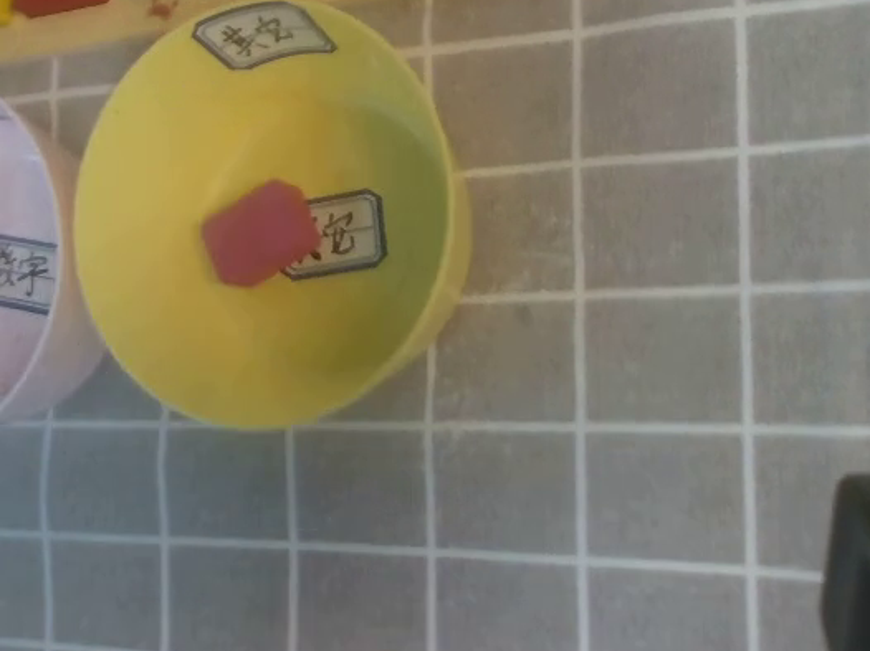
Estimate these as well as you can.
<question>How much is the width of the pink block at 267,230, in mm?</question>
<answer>35 mm</answer>
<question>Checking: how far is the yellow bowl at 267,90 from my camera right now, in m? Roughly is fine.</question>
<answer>0.32 m</answer>
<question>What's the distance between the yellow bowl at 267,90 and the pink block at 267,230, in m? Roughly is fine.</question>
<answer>0.04 m</answer>
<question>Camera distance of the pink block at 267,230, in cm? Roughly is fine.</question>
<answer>32 cm</answer>
